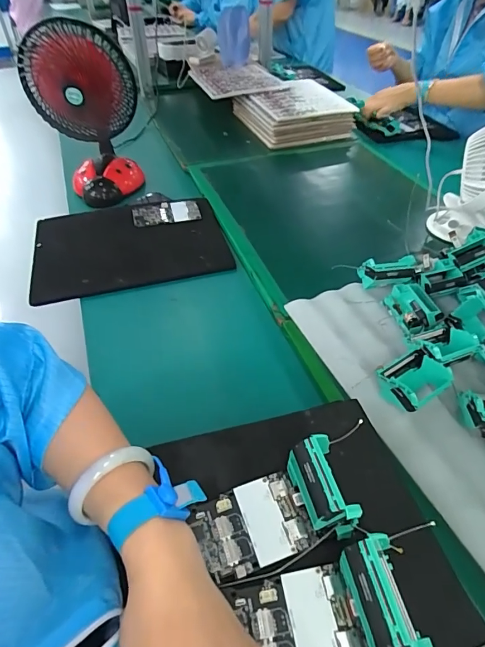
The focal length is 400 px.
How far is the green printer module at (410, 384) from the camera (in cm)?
48.3
